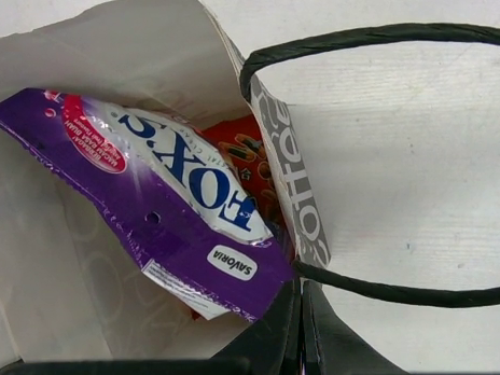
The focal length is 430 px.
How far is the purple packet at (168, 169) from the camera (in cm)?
20.0
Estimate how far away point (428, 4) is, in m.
0.296
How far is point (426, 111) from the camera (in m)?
0.311
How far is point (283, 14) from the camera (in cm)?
31.0
